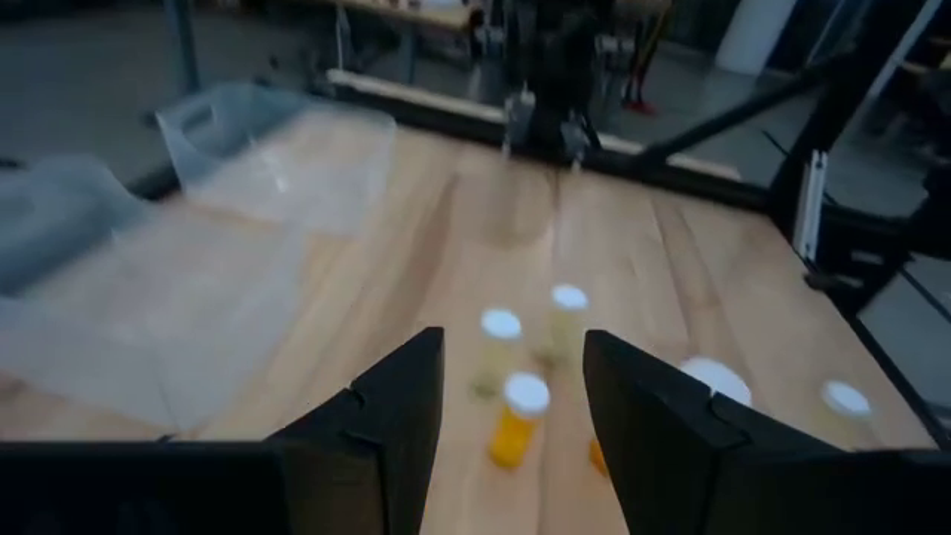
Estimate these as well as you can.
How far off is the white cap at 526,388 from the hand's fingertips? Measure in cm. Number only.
18.3
